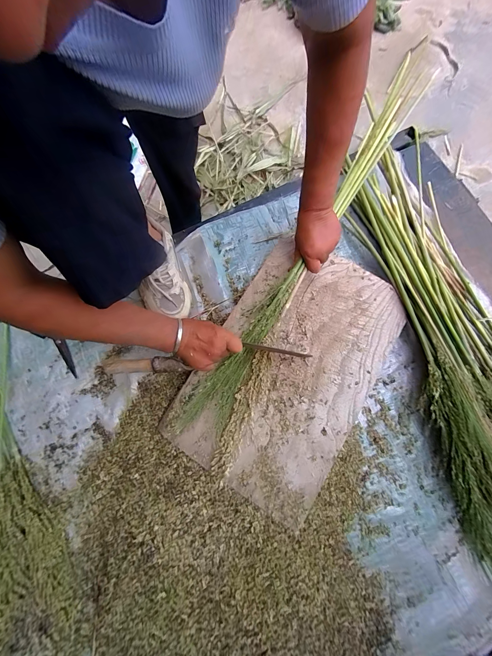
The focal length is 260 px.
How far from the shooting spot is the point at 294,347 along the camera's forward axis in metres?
0.513

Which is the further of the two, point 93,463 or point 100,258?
point 93,463

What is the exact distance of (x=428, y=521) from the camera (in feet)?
1.623

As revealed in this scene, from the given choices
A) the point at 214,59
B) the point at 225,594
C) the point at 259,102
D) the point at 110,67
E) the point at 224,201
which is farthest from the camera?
the point at 259,102

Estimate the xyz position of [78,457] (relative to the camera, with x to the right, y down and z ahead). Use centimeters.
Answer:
(-32.9, 25.5, 51.7)

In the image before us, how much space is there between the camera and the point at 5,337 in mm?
563

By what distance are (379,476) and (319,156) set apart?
57.2 centimetres

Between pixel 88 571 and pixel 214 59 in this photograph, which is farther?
pixel 88 571

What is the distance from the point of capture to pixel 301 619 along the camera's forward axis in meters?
0.439

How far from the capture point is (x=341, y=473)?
50.2 centimetres

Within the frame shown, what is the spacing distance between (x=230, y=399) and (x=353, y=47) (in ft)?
1.657

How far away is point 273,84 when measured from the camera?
1339 mm

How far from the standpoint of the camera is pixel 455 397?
46.5 cm

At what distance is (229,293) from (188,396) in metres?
0.230

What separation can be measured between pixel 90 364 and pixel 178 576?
0.421 metres

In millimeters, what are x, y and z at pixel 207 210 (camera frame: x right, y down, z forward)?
(-176, -531, 1190)

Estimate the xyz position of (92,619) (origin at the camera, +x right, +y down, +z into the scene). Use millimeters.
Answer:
(-272, 516, 466)

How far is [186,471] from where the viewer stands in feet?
1.574

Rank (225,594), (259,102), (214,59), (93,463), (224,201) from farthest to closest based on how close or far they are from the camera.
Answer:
(259,102) > (224,201) > (93,463) > (225,594) > (214,59)

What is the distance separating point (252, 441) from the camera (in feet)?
1.564

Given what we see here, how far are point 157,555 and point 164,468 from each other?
12.9cm

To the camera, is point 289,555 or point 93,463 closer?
point 289,555

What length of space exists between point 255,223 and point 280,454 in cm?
48.5
